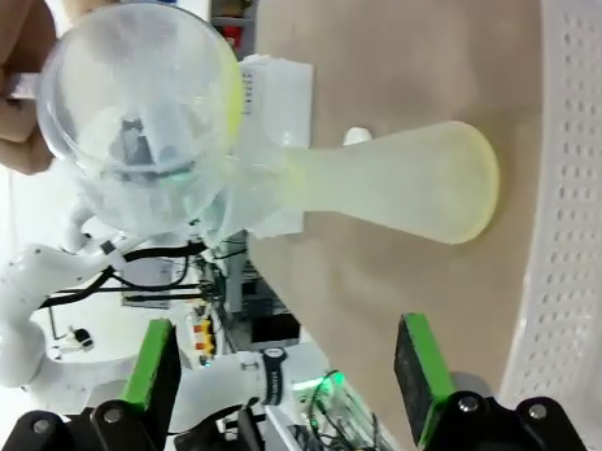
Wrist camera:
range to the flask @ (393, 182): 33 cm
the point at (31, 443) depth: 8 cm
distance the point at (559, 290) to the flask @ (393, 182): 14 cm
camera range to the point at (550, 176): 22 cm
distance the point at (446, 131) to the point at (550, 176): 15 cm
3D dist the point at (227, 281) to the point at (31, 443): 195 cm
